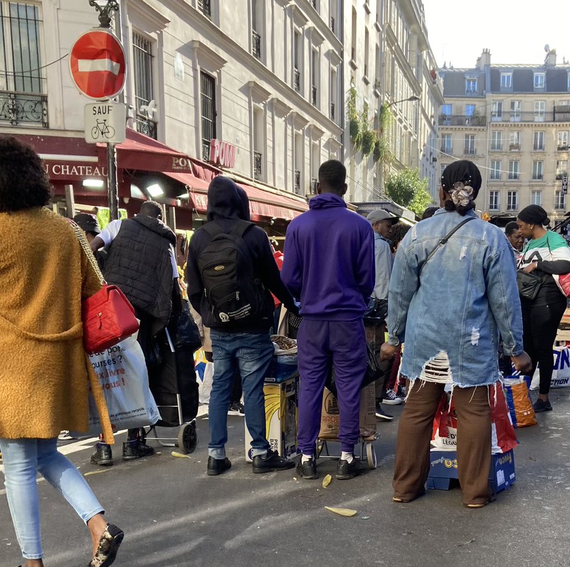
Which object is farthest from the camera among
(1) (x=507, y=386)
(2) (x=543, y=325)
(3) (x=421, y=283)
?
(2) (x=543, y=325)

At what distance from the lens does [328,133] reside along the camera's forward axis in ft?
81.6

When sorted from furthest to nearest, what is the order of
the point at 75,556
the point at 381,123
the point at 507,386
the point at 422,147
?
the point at 422,147
the point at 381,123
the point at 507,386
the point at 75,556

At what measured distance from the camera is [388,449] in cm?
494

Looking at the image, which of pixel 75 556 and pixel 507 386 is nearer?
pixel 75 556

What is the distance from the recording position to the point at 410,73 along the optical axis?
4425cm

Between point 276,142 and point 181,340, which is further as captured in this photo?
point 276,142

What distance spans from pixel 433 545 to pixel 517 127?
76412 mm

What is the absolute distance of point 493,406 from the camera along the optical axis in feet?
12.4

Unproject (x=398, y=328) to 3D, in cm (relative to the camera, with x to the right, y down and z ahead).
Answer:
(71, 28, 392)

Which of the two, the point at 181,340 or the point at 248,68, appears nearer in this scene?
the point at 181,340

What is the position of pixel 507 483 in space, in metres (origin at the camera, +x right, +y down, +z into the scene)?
(1.41, 1.26, 3.96)

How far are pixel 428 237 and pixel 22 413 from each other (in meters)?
2.34

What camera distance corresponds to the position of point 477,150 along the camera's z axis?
73227 millimetres

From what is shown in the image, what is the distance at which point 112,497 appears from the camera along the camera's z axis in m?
4.00

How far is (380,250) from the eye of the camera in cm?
612

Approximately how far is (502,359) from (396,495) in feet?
9.62

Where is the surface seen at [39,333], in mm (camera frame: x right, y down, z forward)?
(-1043, 213, 2728)

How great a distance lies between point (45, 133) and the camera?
35.6 ft

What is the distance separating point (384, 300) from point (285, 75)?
612 inches

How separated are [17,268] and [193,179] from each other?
8748 mm

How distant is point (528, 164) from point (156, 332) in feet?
244

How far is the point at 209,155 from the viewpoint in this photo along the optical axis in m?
14.6
